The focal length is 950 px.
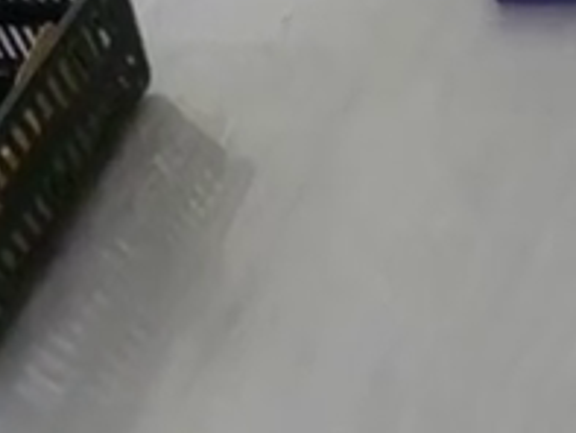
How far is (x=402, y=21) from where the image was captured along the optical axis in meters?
0.34

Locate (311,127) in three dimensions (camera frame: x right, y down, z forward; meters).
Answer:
(0.009, -0.029, 0.322)

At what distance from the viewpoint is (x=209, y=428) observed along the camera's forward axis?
260mm

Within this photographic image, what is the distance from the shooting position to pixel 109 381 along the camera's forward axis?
28.2cm

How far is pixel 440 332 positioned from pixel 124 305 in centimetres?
10.1

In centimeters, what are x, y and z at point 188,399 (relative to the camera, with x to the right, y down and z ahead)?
(-2.7, 5.1, 26.8)

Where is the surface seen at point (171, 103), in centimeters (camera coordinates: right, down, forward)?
(-4.0, -3.9, 35.4)

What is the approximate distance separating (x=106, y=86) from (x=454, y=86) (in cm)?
11.5

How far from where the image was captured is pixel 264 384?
0.26 meters

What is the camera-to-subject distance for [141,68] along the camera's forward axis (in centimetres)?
34.9

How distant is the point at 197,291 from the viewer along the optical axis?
29.3cm

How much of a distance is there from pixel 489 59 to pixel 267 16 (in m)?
0.09

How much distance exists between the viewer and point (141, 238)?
315 mm

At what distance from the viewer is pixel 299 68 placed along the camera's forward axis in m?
0.34

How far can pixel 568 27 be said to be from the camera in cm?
31.1

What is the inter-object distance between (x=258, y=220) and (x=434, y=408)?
9.1 cm

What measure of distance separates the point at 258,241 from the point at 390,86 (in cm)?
7.1
